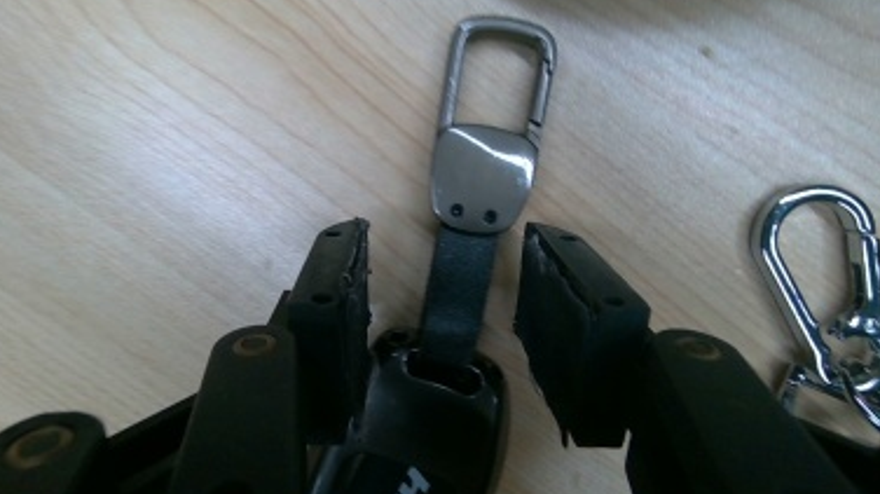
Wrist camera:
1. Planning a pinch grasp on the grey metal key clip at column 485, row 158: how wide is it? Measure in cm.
2.1 centimeters, roughly.
